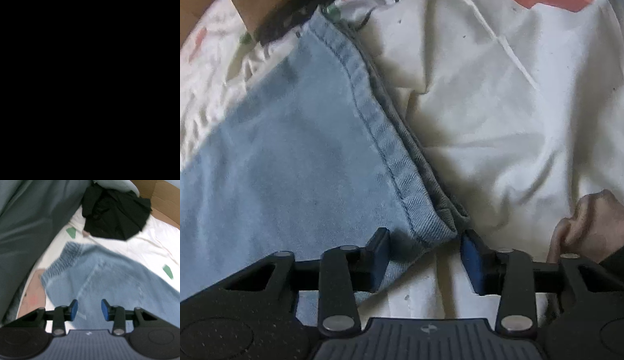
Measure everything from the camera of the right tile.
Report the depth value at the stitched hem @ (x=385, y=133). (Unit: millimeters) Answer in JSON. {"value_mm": 183}
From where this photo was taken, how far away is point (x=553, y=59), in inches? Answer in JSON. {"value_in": 6}
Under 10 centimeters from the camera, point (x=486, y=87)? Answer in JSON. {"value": false}
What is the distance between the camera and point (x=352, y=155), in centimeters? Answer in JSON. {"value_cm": 20}
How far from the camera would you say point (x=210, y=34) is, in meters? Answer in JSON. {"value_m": 0.42}
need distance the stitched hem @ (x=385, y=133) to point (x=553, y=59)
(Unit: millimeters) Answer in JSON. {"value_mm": 110}
